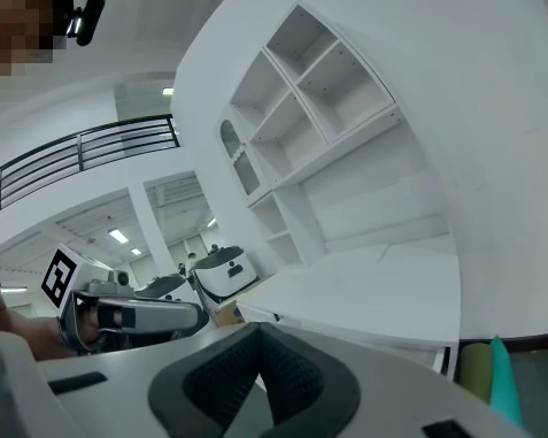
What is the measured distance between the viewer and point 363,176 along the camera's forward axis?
32.24 inches

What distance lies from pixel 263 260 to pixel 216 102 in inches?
65.96

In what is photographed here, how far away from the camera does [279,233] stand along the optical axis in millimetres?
1072

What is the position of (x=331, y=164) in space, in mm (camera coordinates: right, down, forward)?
(318, -299, 930)

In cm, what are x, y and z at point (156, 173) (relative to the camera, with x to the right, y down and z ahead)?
(-165.1, -68.8, 212.9)

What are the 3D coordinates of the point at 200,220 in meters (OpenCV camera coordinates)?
(-1.819, 0.011, 4.061)

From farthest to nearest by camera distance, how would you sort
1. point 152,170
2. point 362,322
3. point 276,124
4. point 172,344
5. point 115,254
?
point 115,254 → point 152,170 → point 276,124 → point 362,322 → point 172,344

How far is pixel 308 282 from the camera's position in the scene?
2.617 ft

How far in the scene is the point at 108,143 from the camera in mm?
1940

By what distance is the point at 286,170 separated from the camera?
1.083m

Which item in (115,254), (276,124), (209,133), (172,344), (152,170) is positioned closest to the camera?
(172,344)

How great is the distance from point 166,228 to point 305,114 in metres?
3.996

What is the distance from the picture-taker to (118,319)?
113 mm

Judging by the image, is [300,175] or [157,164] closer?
[300,175]

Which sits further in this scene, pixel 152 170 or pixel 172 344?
pixel 152 170

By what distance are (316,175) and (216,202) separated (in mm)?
1564

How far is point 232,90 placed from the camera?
1.282 metres

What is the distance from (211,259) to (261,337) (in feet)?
5.333

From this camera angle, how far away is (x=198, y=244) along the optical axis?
13.749ft

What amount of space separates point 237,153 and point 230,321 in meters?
1.214

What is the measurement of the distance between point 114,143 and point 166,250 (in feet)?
6.618

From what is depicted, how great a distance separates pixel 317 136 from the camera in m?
0.927

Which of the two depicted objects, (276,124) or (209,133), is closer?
(276,124)
